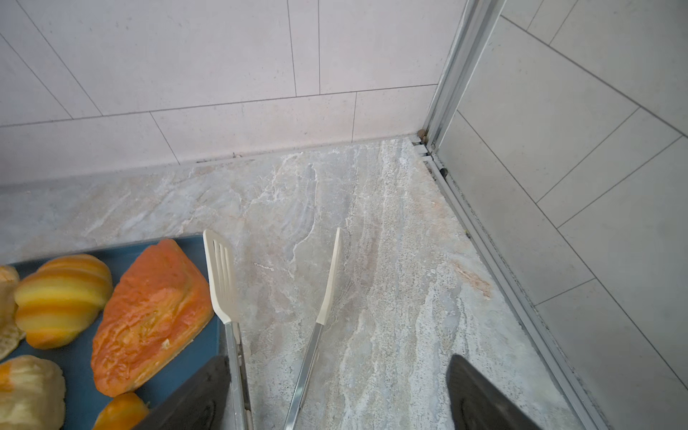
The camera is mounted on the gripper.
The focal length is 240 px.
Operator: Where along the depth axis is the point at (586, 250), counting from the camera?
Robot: The depth is 260 mm.
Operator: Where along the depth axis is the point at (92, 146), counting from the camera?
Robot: The depth is 363 mm.
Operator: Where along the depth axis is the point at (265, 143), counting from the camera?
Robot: The depth is 424 mm.
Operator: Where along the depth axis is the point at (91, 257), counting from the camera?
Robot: The depth is 274 mm.
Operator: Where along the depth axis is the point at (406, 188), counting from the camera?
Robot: The depth is 375 mm.
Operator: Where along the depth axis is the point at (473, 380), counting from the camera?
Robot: The depth is 75 mm.
